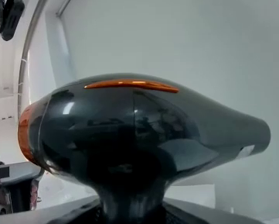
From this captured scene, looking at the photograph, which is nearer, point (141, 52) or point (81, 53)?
point (141, 52)

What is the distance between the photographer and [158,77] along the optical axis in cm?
54.8

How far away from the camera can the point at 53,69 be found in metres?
0.801

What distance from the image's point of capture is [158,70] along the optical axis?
1.794 ft

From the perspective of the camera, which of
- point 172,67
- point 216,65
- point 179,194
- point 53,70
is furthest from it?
point 53,70

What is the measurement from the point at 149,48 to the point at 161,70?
132 mm

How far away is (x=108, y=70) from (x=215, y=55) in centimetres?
56.0

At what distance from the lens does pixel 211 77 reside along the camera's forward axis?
0.436 metres

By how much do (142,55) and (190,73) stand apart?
25.0 cm

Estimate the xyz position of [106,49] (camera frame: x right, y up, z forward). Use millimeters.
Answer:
(-200, 399, 708)

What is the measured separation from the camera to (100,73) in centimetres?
74.7

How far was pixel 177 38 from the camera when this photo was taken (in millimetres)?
491

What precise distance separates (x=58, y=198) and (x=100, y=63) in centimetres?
98.6

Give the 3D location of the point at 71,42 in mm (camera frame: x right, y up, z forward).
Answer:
(-585, 659, 917)

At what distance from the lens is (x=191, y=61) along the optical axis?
472 mm

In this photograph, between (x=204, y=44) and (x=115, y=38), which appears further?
(x=115, y=38)

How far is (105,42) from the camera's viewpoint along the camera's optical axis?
708 mm

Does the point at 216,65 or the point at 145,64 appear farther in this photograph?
the point at 145,64

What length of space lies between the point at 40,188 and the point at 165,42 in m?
1.862

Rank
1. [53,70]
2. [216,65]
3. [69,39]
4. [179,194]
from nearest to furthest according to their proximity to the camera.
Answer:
[179,194]
[216,65]
[53,70]
[69,39]

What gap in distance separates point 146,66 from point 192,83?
234mm

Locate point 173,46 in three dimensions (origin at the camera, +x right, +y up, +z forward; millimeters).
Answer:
(152, 292, 505)

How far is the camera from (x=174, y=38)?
19.62 inches
